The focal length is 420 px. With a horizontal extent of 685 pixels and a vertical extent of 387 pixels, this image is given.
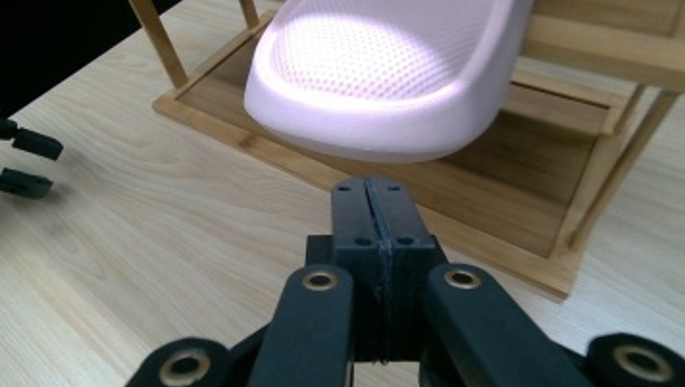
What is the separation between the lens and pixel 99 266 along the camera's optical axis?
14.45 inches

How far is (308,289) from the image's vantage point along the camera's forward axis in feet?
0.224

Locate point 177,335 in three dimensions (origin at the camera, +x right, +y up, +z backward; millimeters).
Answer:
(-127, -109, -320)

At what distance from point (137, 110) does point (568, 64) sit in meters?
0.470

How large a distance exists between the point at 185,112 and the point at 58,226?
0.173m

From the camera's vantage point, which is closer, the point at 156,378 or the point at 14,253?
the point at 156,378

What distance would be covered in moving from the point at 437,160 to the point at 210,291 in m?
0.231

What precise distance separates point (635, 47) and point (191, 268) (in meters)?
0.333

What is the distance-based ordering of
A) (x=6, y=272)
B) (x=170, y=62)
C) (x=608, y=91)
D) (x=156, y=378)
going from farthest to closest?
(x=170, y=62) > (x=608, y=91) > (x=6, y=272) > (x=156, y=378)

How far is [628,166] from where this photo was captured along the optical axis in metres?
0.240

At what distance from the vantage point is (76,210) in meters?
0.411

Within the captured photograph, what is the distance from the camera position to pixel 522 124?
15.94 inches

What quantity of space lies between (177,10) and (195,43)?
0.112 meters

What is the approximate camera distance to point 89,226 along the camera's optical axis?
0.397 m

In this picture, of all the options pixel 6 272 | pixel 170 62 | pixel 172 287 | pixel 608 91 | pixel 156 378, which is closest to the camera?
pixel 156 378

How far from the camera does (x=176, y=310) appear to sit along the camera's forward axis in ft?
1.092

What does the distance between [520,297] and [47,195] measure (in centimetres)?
46.1

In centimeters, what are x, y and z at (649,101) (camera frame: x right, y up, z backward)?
(29.6, 9.0, -40.7)

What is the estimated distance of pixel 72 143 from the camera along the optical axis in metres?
0.475

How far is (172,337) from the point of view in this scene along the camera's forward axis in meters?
0.320

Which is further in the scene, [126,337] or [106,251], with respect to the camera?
[106,251]

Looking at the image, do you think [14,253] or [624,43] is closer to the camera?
[624,43]

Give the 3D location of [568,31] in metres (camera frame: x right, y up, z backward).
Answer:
(0.100, 0.071, -0.184)
